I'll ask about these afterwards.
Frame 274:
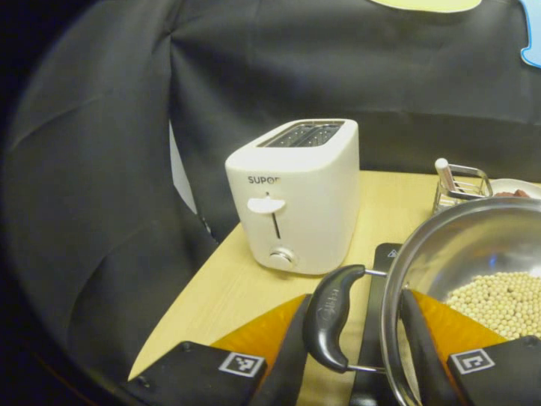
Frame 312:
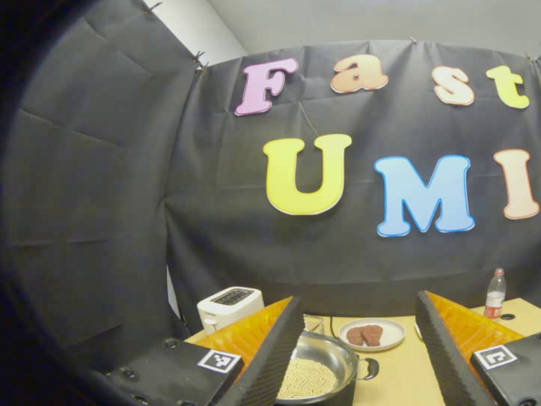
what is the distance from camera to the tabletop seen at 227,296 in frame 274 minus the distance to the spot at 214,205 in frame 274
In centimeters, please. Roughly -45.1 centimetres
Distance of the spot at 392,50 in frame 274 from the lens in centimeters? Roughly 33.2 centimetres
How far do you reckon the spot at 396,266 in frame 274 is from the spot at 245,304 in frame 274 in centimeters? Roughly 18.5 centimetres
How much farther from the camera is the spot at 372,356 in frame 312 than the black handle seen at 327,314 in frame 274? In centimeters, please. 33.9 centimetres
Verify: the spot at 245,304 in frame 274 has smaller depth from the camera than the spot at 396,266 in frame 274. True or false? False
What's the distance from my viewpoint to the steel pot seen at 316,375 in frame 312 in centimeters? Roughly 36.4 centimetres
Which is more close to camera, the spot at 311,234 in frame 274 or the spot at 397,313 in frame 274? The spot at 397,313 in frame 274
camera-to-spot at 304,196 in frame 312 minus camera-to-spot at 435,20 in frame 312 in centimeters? Roughly -59.9 centimetres
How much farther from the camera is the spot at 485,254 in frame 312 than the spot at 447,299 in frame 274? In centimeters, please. 38.5 centimetres
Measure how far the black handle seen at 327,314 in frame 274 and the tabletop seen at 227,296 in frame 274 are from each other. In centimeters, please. Roughly 18.9 centimetres
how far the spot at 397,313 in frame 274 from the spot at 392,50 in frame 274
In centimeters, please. Roughly 49.3 centimetres
